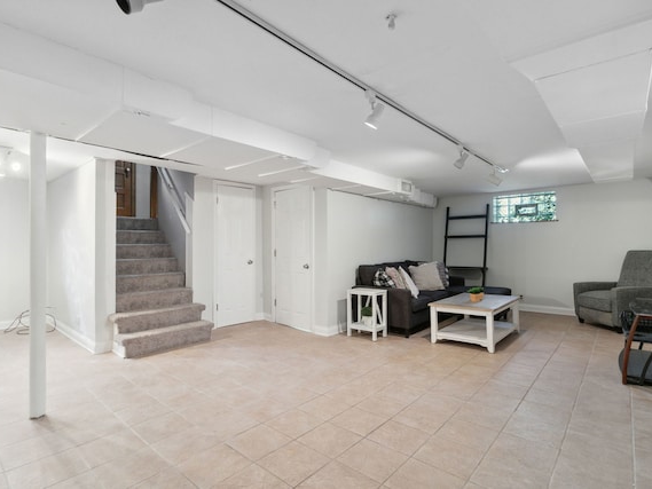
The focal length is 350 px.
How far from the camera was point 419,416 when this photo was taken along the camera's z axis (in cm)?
246

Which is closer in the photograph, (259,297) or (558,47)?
(558,47)

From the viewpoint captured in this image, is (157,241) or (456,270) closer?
(157,241)

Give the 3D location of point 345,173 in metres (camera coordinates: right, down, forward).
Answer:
(0.24, -0.89, 4.39)

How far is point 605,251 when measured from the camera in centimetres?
590

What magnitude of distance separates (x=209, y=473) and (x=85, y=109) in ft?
7.14

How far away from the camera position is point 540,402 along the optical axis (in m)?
2.71

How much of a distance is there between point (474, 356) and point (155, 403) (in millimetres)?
3128

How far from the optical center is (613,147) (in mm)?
3156

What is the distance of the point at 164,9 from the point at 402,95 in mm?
1545

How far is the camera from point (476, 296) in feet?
15.1

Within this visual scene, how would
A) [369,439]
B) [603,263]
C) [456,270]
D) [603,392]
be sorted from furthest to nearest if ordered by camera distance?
[456,270], [603,263], [603,392], [369,439]

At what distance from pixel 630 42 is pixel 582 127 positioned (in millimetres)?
1211

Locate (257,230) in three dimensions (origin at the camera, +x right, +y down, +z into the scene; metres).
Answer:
(-1.09, -0.22, 5.50)

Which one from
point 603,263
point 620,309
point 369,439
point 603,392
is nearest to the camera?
point 369,439

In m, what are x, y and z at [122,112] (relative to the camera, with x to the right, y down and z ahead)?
(-1.25, -0.81, 2.10)

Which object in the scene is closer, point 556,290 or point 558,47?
point 558,47

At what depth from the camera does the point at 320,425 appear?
2.33m

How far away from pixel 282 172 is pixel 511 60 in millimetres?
2628

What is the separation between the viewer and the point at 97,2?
1.45 m

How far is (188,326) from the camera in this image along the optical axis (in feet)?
13.6

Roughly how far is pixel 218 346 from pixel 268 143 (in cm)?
245

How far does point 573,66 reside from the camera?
175 centimetres
